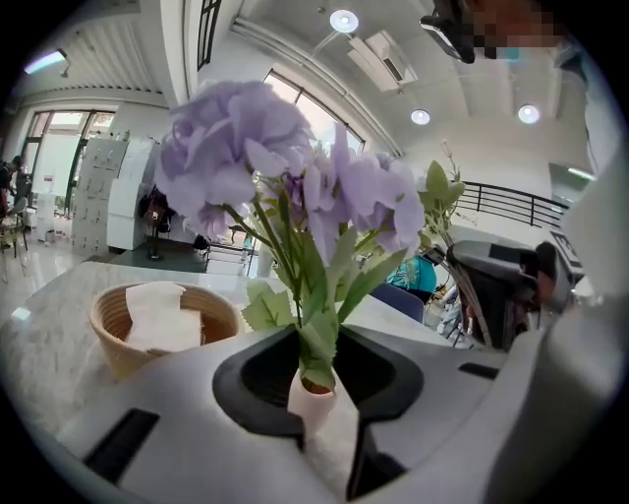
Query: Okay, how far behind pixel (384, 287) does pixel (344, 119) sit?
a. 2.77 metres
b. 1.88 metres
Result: a
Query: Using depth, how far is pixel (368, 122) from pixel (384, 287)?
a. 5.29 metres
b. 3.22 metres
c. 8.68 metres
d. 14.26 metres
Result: a
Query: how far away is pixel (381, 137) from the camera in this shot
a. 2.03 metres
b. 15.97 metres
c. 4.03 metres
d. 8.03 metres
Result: c
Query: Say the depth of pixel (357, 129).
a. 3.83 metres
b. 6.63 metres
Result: a
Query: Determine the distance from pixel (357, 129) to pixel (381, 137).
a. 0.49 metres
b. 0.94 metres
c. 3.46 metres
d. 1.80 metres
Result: b
